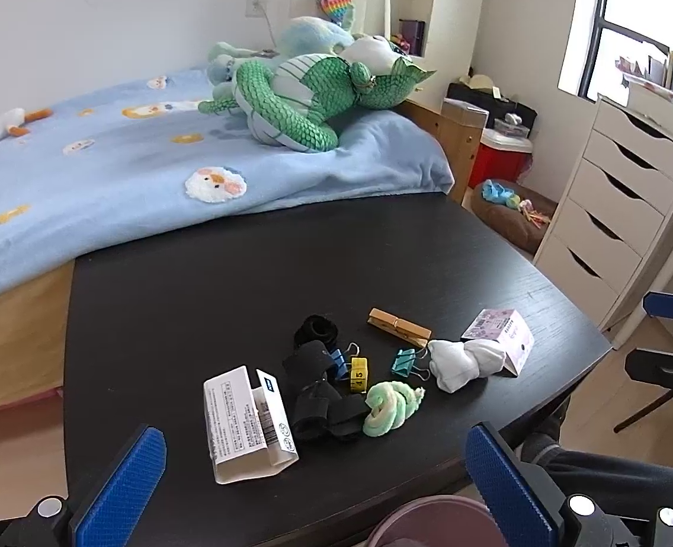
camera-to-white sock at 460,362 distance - 28.2 centimetres
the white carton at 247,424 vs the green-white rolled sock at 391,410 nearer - the white carton
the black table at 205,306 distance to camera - 34.1 centimetres
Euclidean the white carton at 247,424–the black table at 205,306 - 16.6 centimetres
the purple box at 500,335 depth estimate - 32.4 centimetres
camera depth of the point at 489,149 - 151.0 centimetres
